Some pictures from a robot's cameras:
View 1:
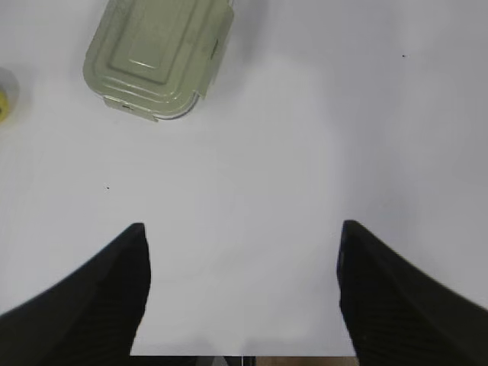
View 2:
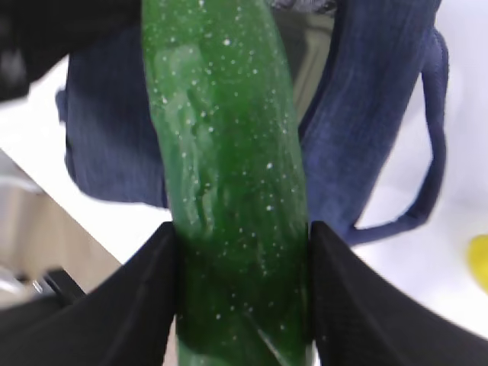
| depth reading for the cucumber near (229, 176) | 9.7 centimeters |
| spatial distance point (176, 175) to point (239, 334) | 4.5 centimeters |
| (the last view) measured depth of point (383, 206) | 33.2 centimeters |
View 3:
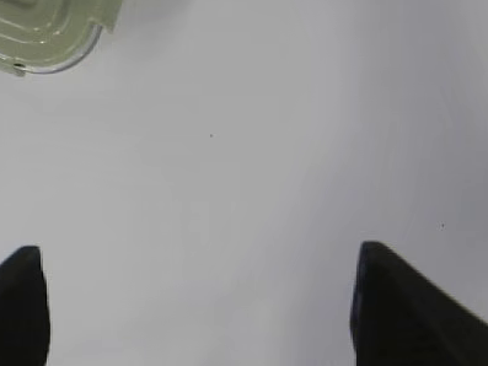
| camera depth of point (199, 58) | 31.4 centimeters |
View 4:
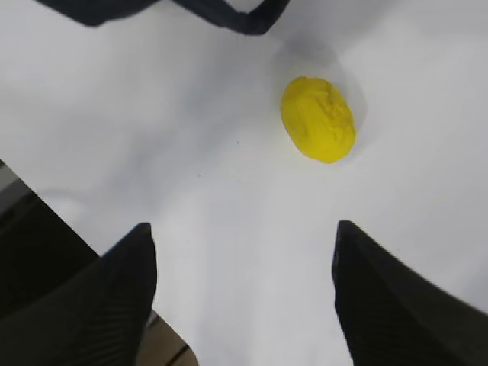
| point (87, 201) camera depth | 34.6 centimeters |
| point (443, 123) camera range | 32.9 centimeters |
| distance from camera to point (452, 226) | 33.3 centimeters |
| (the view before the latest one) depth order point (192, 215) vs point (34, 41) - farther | point (192, 215) |
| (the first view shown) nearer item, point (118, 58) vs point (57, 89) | point (118, 58) |
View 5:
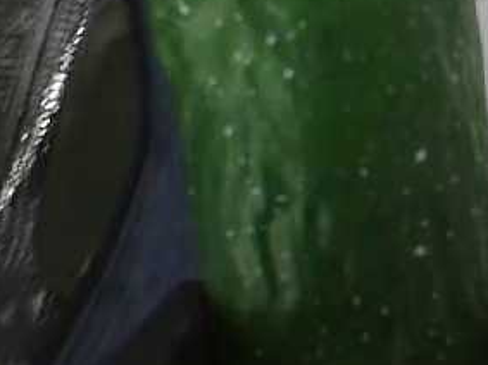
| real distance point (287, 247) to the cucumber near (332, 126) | 1.5 centimeters |
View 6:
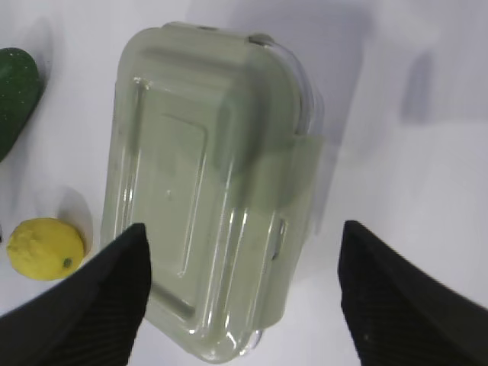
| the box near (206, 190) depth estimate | 15.2 centimeters |
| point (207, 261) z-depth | 15.4 centimeters |
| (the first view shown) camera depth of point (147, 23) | 32.1 centimeters |
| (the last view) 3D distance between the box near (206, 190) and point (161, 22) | 13.7 centimeters |
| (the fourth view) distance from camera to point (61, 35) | 33.9 centimeters |
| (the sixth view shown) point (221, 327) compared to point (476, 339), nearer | point (476, 339) |
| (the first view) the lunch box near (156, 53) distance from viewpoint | 31.7 centimeters |
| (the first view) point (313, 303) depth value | 34.0 centimeters |
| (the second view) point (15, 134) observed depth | 55.3 centimeters |
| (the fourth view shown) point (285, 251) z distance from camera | 34.1 centimeters |
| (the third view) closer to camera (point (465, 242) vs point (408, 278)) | point (408, 278) |
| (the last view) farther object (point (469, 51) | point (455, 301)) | point (469, 51) |
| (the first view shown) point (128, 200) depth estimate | 36.0 centimeters |
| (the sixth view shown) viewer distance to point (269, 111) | 13.3 centimeters |
